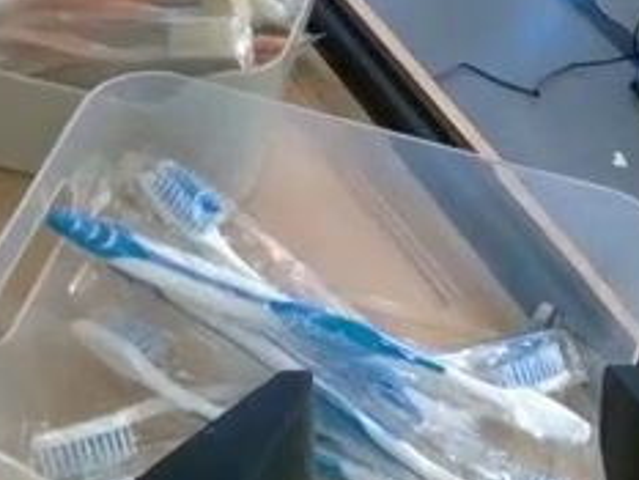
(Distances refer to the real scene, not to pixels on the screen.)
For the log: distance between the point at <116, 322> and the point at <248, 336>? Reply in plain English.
About 4.8cm, straight-line.
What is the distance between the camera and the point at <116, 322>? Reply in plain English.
30.0cm from the camera.
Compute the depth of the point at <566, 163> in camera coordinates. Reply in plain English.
Estimated at 169.3cm.
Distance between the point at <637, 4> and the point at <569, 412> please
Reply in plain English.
203.5cm or so.
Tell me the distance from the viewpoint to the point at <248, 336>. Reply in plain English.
I'd say 28.2cm.
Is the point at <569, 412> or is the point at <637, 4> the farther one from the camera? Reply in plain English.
The point at <637, 4> lies farther out.
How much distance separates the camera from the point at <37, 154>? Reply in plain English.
Around 35.4cm.
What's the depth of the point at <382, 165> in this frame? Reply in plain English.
It's about 31.2cm away.
